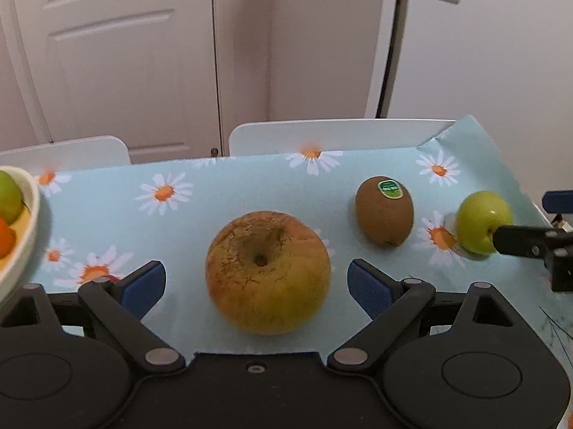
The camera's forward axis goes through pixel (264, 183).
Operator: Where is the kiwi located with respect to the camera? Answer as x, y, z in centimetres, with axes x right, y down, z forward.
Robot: (9.6, 0.6, 22.9)
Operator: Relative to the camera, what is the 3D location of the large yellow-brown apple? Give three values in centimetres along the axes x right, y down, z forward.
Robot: (0.6, 3.9, 15.7)
